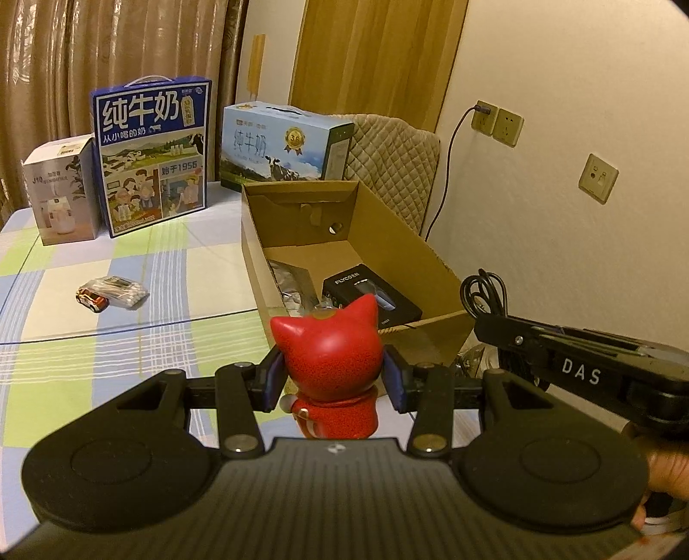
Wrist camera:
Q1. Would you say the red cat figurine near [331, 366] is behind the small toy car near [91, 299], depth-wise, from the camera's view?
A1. No

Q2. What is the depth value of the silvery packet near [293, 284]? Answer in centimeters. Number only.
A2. 42.8

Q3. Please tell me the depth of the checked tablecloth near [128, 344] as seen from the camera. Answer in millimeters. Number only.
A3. 357

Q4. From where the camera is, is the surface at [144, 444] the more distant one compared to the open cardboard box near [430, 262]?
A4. No

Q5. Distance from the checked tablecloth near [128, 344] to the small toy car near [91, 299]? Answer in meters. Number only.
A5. 0.103

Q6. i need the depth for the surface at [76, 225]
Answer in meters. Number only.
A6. 0.464

